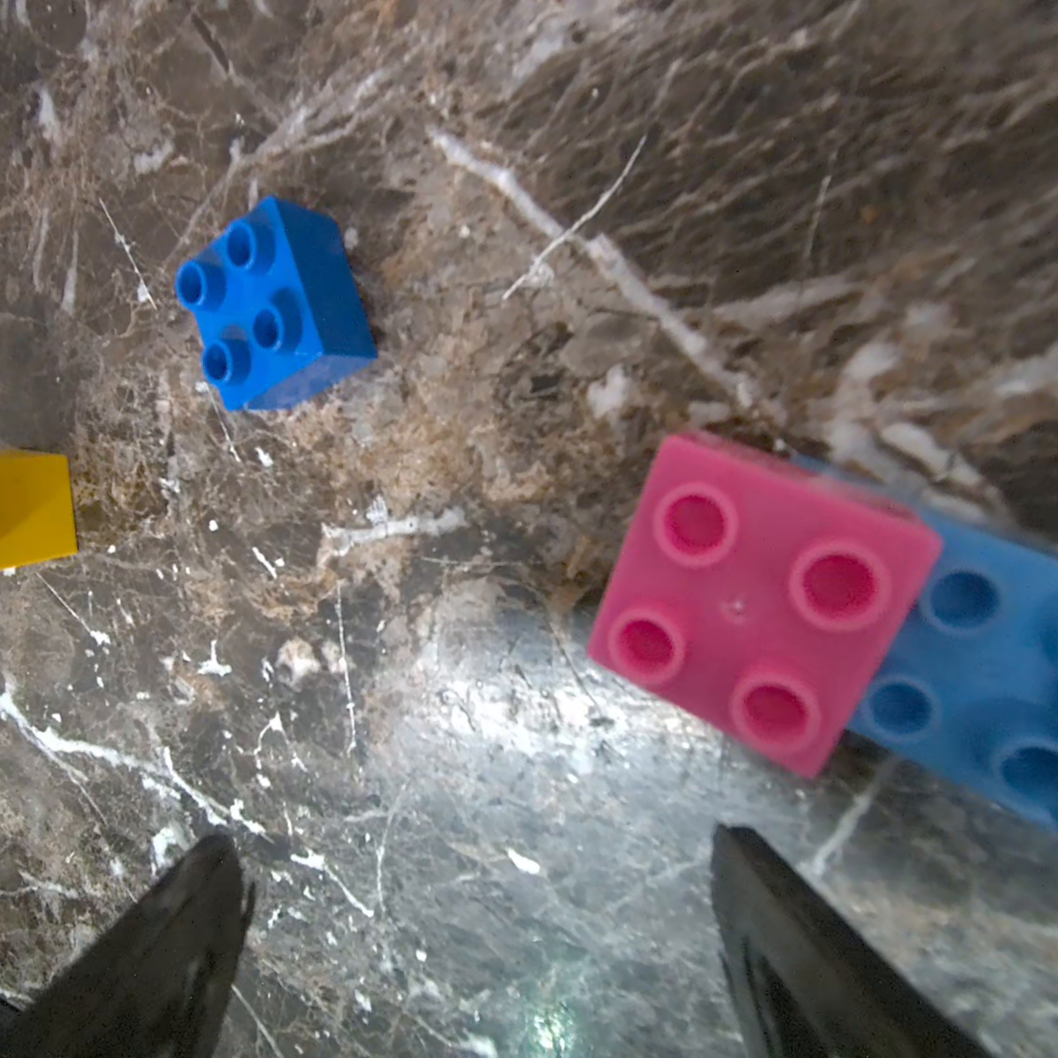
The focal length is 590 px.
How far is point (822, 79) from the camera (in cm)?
9.1
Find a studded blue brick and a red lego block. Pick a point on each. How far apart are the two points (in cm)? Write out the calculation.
Studded blue brick: pixel (271, 295), depth ≈ 12.2 cm
Red lego block: pixel (771, 570), depth ≈ 7.1 cm
Offset in the image plane ≈ 9.2 cm
Depth offset = 12.2 - 7.1 = 5.1 cm
Distance = √(offset in the image plane² + depth offset²) = √(9.2² + 5.1²) = 10.5 cm
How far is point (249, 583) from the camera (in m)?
0.17
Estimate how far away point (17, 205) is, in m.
0.19
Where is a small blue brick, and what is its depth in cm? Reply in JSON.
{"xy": [1035, 663], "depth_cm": 7.7}
